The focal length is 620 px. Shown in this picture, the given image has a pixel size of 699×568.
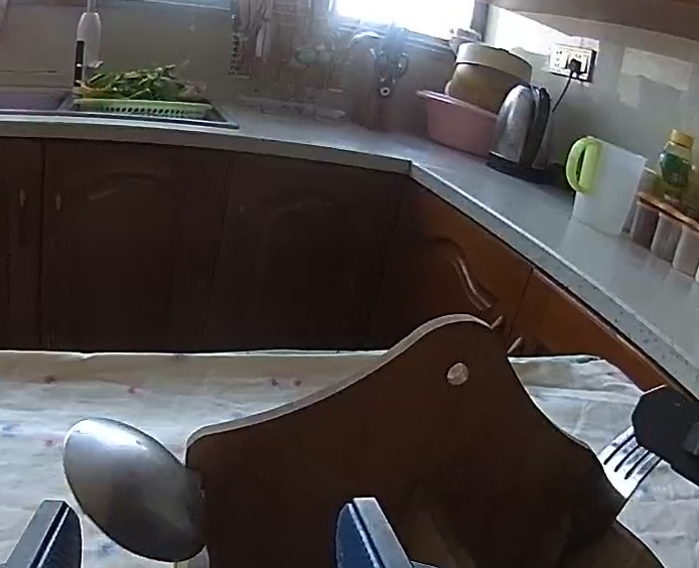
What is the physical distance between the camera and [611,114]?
142.9 centimetres

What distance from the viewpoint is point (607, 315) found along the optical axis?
28.59 inches

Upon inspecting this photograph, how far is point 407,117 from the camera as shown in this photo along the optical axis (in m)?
1.662

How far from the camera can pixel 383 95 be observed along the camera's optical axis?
155.8 centimetres

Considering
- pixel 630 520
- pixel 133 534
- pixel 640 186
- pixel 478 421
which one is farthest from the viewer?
pixel 640 186

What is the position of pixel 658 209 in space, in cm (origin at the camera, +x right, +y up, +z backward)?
(58.0, 14.7, -105.1)

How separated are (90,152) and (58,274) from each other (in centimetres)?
25.2

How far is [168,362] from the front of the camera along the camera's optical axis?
42.6cm

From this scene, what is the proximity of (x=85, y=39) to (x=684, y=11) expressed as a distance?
1296mm

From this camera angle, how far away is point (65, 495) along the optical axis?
29.5cm

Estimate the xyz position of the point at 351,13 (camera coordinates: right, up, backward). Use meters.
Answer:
(0.037, 0.769, -1.666)

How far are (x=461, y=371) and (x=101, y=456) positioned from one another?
0.104 meters

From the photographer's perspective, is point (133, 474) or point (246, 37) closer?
point (133, 474)

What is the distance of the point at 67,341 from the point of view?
1.168 meters

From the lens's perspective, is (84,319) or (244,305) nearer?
(84,319)

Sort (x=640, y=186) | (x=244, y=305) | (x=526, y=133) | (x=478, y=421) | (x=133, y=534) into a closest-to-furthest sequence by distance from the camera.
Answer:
1. (x=133, y=534)
2. (x=478, y=421)
3. (x=640, y=186)
4. (x=244, y=305)
5. (x=526, y=133)

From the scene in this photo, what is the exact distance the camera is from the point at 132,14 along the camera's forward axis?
1423 mm

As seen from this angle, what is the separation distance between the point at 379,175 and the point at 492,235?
1.097 ft

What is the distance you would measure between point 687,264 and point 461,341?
3.246ft

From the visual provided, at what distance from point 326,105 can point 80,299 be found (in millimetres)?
801

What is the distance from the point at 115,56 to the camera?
142.8cm

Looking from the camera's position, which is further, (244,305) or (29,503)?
(244,305)

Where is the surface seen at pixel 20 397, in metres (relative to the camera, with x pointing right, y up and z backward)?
(-0.214, -0.073, -0.363)
